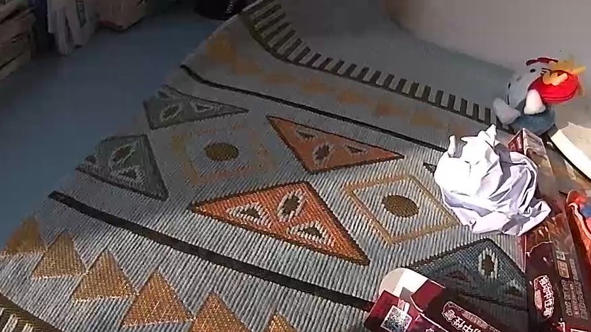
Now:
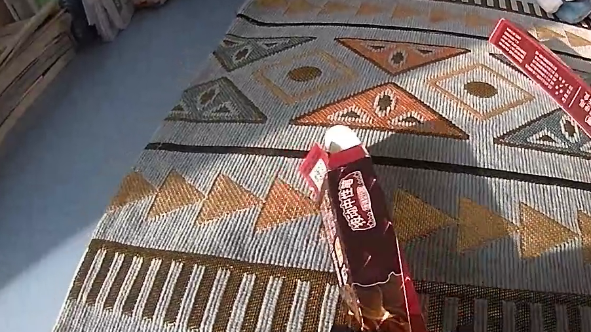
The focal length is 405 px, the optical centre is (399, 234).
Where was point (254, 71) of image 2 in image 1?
[174, 136]
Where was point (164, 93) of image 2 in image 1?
[86, 137]
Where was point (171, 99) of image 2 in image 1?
[91, 146]
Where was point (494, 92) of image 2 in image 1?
[414, 211]
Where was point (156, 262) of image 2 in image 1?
[28, 328]
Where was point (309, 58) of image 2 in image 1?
[233, 134]
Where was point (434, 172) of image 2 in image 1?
[318, 299]
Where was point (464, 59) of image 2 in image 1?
[394, 167]
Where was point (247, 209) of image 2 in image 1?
[120, 298]
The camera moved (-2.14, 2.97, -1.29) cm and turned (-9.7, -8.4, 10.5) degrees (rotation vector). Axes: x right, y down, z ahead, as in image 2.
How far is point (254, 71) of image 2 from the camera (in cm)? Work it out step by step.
Same point in image 1: (174, 136)
Lens distortion: too large to triangulate
Depth by eye ≈ 21.6 cm
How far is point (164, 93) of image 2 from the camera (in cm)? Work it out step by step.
Same point in image 1: (86, 137)
Lens distortion: too large to triangulate
Depth by eye ≈ 20.5 cm
